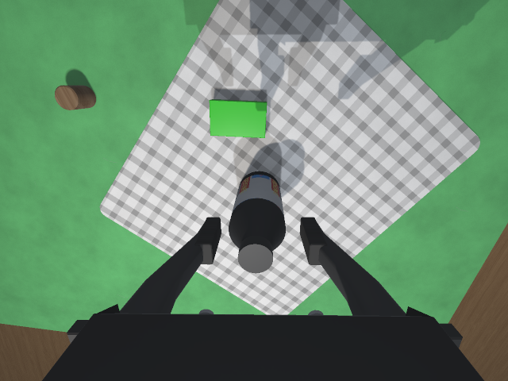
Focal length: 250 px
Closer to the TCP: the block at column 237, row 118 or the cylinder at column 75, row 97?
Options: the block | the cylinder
the block
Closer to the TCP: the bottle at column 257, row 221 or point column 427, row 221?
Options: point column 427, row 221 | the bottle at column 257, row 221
the bottle at column 257, row 221
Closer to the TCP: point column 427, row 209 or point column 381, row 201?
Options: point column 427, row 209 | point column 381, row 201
point column 381, row 201
